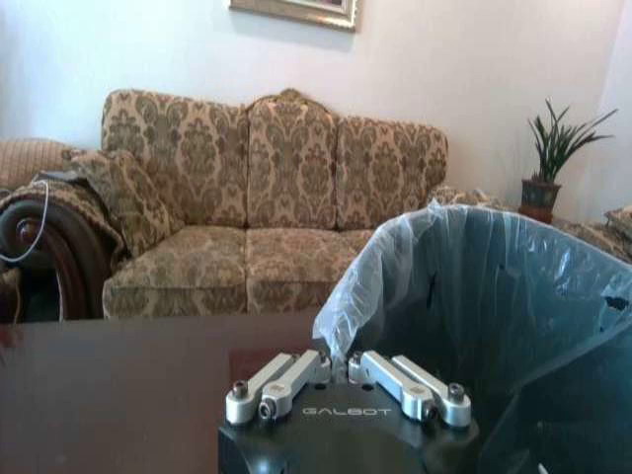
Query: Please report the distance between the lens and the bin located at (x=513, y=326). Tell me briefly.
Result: The depth at the bin located at (x=513, y=326) is 0.9 ft.
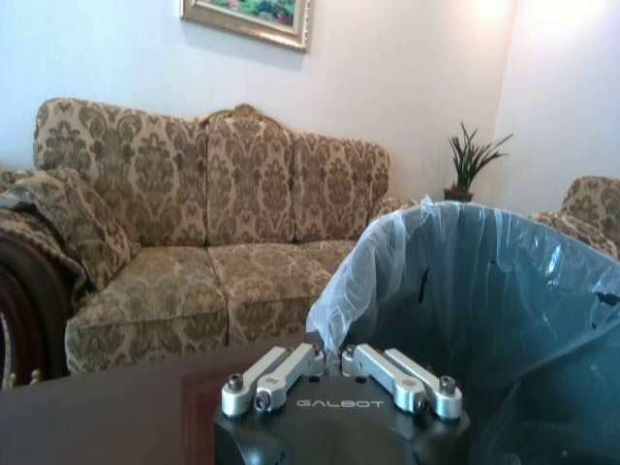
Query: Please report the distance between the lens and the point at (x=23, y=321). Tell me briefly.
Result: The depth at the point at (x=23, y=321) is 3.3 ft.
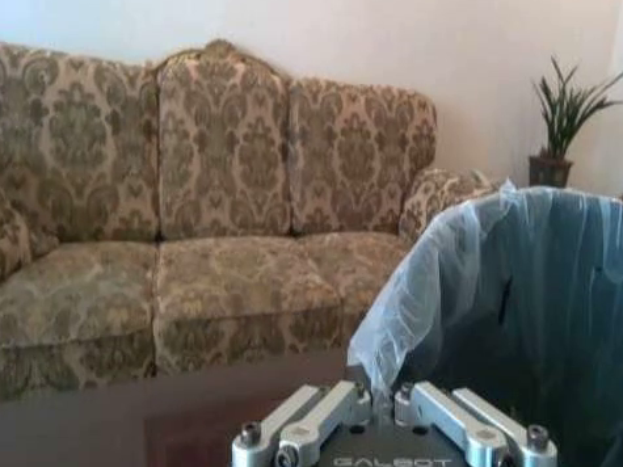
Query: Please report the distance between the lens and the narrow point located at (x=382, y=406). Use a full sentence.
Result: The depth at the narrow point located at (x=382, y=406) is 0.7 ft.
